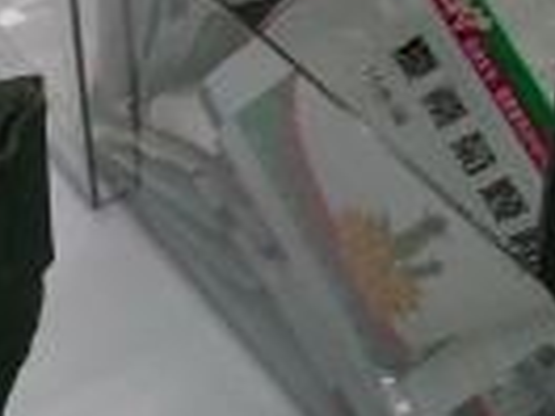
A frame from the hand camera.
1. Distance from the point at 229,98 to the sachets located at 456,111?
Around 5.5 cm.
2. Could you work out the distance between the point at 304,35 and the point at 229,86?
Around 2.5 cm.
3. In this image, is the sachets located at 456,111 over 9 cm away from the camera?
Yes.
4. Estimate the true distance between the point at 414,266 and the point at 199,149.
Around 6.9 cm.
5. Quick check: how far is the point at 187,409 from the point at 473,401?
Around 8.0 cm.
6. Which object has the greater depth, the point at 414,266 or the point at 187,409?
The point at 187,409.
